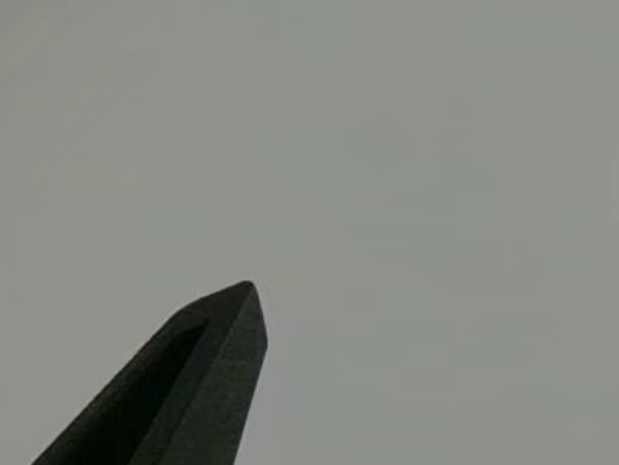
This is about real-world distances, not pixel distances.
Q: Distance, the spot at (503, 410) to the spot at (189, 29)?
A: 0.235 meters
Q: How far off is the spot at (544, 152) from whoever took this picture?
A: 0.344 meters
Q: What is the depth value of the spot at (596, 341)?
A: 0.274 meters
